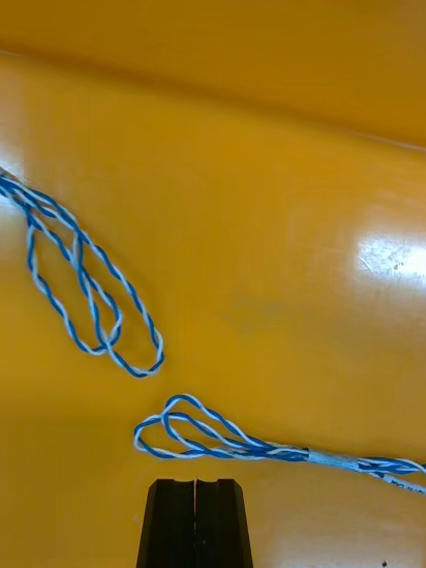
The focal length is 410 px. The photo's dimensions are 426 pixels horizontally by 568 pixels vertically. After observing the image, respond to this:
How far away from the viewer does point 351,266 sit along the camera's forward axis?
0.458 feet

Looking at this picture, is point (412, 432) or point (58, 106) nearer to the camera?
point (58, 106)

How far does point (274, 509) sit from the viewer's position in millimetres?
145

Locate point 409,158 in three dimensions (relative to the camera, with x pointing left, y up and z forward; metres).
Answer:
(-0.066, 0.042, 0.139)

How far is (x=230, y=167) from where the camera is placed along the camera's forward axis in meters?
0.13

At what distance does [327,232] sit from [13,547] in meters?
0.15

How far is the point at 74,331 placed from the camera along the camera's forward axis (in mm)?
132

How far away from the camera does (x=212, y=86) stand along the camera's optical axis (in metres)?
0.13

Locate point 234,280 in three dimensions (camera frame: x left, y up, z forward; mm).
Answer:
(-7, 1, 136)

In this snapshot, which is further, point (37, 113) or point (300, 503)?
point (300, 503)

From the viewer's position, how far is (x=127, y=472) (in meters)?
0.14

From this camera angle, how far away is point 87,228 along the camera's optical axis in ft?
0.42

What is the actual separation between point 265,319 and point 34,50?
0.363 feet

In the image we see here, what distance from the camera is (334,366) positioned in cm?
14.2

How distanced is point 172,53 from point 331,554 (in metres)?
0.18

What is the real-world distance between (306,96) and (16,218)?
98 mm

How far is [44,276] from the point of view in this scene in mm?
129

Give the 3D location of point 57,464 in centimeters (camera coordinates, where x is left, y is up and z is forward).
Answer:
(5.3, -6.2, 13.6)

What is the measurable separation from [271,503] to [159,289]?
0.284 ft

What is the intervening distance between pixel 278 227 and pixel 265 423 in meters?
0.07
